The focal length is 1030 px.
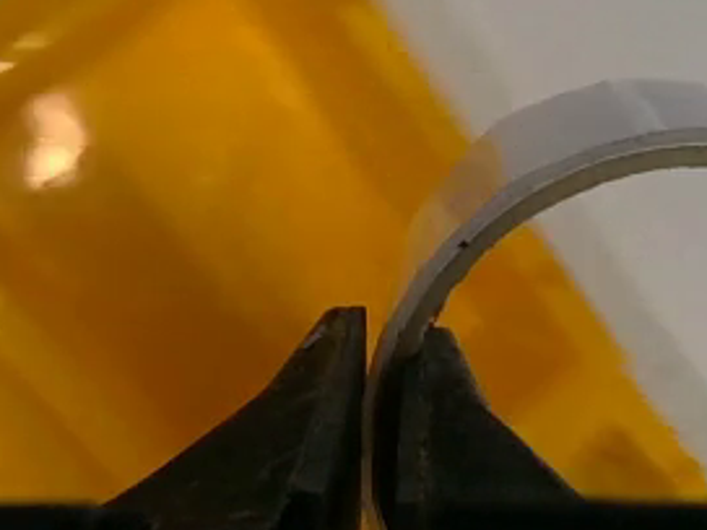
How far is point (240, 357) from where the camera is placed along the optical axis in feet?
1.062

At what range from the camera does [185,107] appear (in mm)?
315

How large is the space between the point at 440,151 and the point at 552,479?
0.591ft

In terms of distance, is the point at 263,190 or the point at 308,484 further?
the point at 263,190

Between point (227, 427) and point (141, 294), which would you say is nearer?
point (227, 427)

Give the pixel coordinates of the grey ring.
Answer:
(638, 113)

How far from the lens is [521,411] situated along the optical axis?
27.0cm

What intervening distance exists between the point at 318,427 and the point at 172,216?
0.735ft

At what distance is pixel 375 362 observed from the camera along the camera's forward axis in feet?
0.411

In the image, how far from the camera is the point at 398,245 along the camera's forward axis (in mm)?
331

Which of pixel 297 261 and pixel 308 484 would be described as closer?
pixel 308 484

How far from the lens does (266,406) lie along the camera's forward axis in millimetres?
107

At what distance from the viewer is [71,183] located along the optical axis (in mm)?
309

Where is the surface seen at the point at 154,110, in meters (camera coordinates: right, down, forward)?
(-0.060, -0.047, 0.313)

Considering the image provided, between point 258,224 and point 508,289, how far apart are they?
91 millimetres

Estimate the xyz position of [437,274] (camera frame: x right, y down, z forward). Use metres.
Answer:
(0.010, 0.001, 0.121)

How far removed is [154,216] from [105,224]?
15mm

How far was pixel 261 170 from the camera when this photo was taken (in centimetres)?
32.1
